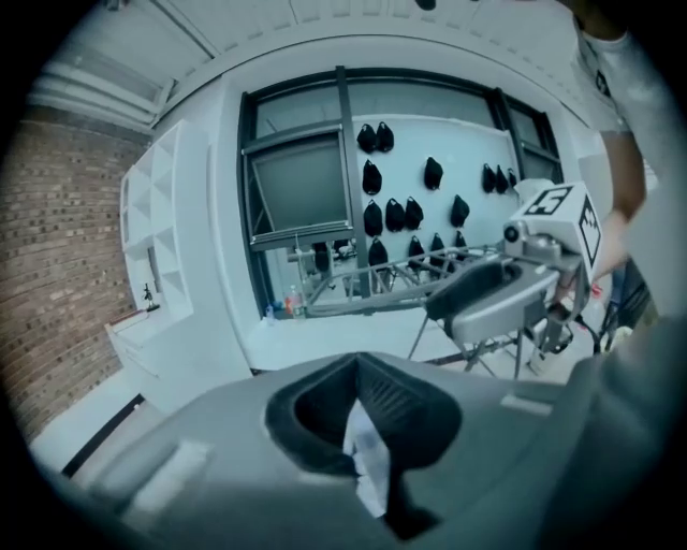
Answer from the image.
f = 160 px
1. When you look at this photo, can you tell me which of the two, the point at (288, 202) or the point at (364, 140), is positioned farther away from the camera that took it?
the point at (288, 202)
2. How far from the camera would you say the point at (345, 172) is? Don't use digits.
one thousand forty-five millimetres
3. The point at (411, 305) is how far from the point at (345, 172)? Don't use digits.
one thousand one hundred fifty millimetres
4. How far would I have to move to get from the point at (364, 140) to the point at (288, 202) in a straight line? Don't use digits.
eight hundred ten millimetres
